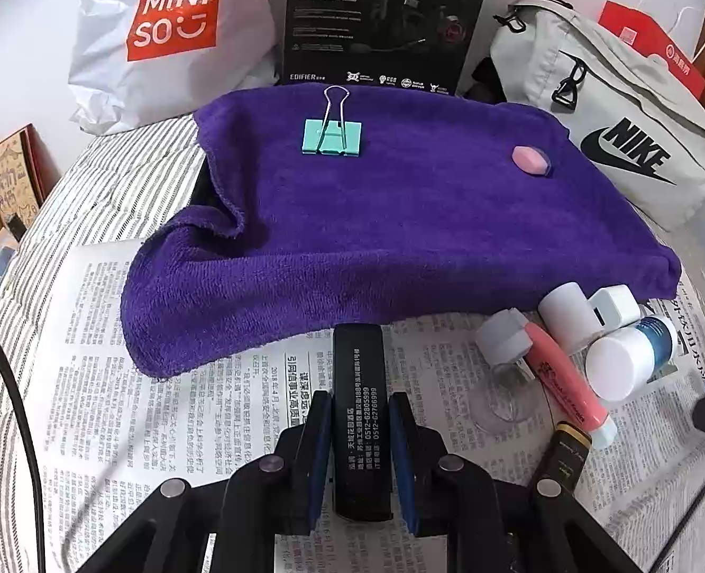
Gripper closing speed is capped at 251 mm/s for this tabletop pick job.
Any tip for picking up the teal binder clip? Grip it by the wire handles, gently
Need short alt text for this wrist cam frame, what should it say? Gripper over a newspaper-covered, cluttered surface
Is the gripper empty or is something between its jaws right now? Slim black box between the jaws
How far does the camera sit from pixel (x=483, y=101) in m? 0.366 metres.
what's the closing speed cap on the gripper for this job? 251 mm/s
